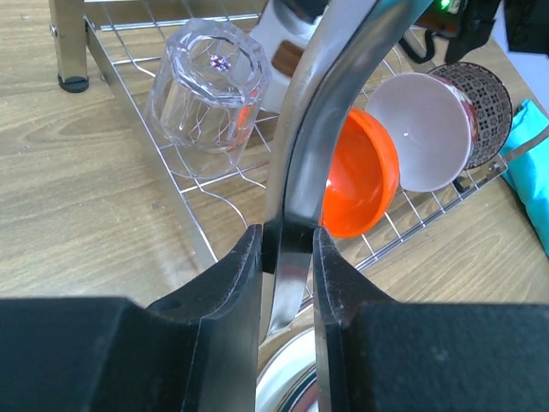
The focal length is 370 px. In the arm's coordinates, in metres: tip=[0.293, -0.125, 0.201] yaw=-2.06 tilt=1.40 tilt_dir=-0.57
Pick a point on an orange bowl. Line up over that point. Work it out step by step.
Orange bowl: at (363, 179)
Spot straight below the gripper: (290, 235)
Offset right in the image ≈ 0.097 m
Offset up in the image ≈ 0.095 m
Image right, in the arm's axes = (cos(yaw), sin(yaw)) = (cos(-2.06), sin(-2.06)) = (-0.470, -0.883)
Image up, in the arm's axes = (-sin(yaw), cos(yaw)) = (0.883, -0.470)
Move = offset right × image right + offset up × image up = 0.097 × (-0.470, -0.883) + 0.095 × (0.883, -0.470) = (0.038, -0.130) m
Target = tip + move = (0.293, -0.125) + (0.038, -0.130) = (0.331, -0.255) m
Distance to move = √(0.038² + (-0.130)²) = 0.135 m
Already lined up (within 0.02 m)? 0.135 ≥ 0.02, so no
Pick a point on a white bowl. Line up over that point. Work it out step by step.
White bowl: at (418, 108)
Spot straight below the gripper: (290, 235)
Offset right in the image ≈ 0.151 m
Offset up in the image ≈ 0.173 m
Image right, in the arm's axes = (cos(yaw), sin(yaw)) = (cos(-2.06), sin(-2.06)) = (-0.470, -0.883)
Image up, in the arm's axes = (-sin(yaw), cos(yaw)) = (0.883, -0.470)
Move = offset right × image right + offset up × image up = 0.151 × (-0.470, -0.883) + 0.173 × (0.883, -0.470) = (0.082, -0.215) m
Target = tip + move = (0.293, -0.125) + (0.082, -0.215) = (0.375, -0.340) m
Distance to move = √(0.082² + (-0.215)²) = 0.230 m
Already lined up (within 0.02 m)? 0.230 ≥ 0.02, so no
